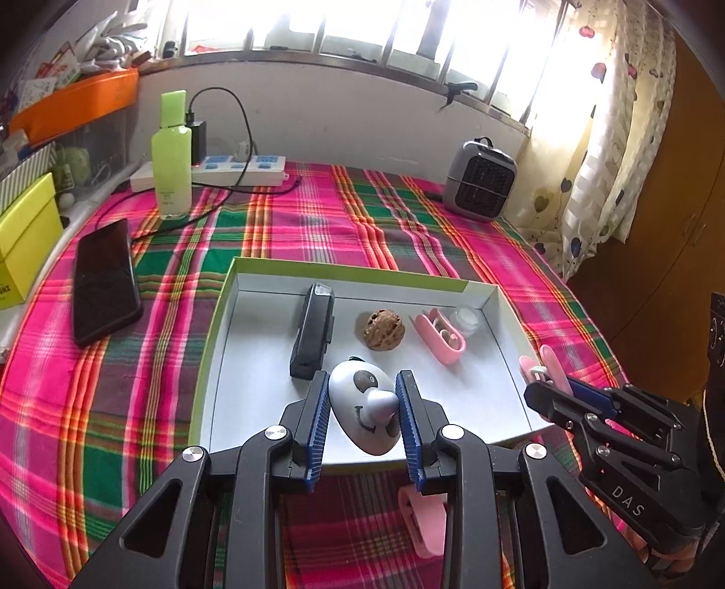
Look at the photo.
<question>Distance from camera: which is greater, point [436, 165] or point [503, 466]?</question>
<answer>Point [436, 165].</answer>
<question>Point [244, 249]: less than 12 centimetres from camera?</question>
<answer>No.</answer>
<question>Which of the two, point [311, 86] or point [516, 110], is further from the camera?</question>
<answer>Point [516, 110].</answer>
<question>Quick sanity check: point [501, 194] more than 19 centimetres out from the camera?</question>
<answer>Yes.</answer>
